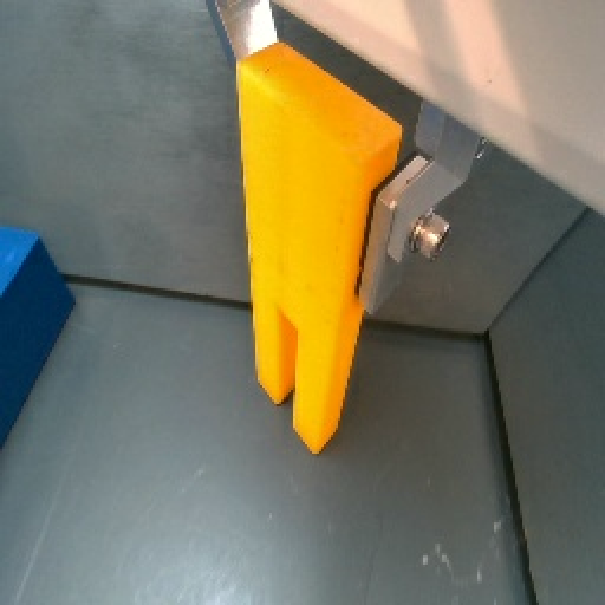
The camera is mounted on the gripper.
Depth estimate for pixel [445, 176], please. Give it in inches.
4 in

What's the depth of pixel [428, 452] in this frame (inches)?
8 in

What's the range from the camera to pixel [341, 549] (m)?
0.19 m

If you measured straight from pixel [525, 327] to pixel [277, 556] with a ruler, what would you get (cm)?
18 cm

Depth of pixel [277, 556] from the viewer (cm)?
19 cm

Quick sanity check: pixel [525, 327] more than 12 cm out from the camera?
yes

